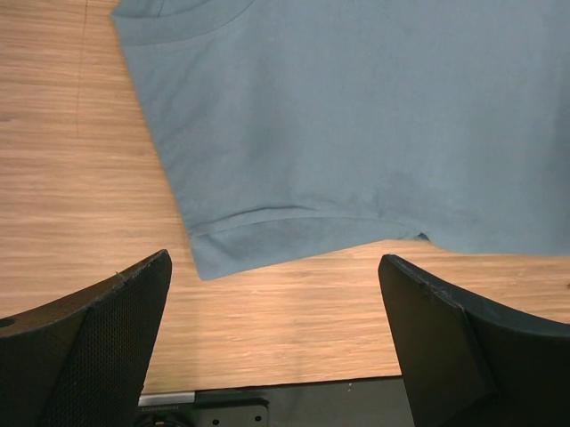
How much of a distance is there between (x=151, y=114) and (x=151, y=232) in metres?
0.098

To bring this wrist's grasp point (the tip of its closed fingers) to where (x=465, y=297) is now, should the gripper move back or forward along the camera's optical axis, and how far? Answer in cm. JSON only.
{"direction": "back", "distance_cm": 5.6}

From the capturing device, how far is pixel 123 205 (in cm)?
29.0

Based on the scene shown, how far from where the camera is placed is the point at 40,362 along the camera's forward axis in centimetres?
6.6

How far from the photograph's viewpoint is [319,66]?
11.70 inches

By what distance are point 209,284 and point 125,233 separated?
0.084 metres

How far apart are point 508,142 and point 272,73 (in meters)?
0.239

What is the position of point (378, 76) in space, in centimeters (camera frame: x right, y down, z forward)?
(8.1, -12.3, 30.7)

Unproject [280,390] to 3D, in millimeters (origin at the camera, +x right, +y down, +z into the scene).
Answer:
(-6, 172, 343)

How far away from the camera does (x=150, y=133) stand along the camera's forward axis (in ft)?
0.934

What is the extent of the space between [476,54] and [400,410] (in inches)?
14.32

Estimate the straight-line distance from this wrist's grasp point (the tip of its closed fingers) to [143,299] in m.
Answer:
0.056

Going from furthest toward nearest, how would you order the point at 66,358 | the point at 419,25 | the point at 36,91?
the point at 419,25 > the point at 36,91 > the point at 66,358

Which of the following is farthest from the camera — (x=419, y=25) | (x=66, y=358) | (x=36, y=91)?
(x=419, y=25)

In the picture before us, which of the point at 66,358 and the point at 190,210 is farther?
the point at 190,210

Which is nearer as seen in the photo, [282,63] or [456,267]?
[282,63]

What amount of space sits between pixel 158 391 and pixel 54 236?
6.66 inches

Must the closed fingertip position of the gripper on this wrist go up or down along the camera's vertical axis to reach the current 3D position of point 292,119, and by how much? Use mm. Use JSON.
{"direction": "up", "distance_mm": 101}

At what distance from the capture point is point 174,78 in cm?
28.0

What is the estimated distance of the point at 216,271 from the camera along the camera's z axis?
307 millimetres

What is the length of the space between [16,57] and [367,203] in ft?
1.000

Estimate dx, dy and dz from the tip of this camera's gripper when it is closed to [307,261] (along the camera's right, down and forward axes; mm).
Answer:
(24, 24, 177)

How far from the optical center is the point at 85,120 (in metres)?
0.275

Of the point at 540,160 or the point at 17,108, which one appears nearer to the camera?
the point at 17,108

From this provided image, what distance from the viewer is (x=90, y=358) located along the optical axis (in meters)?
0.083

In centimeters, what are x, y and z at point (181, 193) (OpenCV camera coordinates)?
(-8.8, -1.9, 29.5)

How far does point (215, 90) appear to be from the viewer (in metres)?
0.287
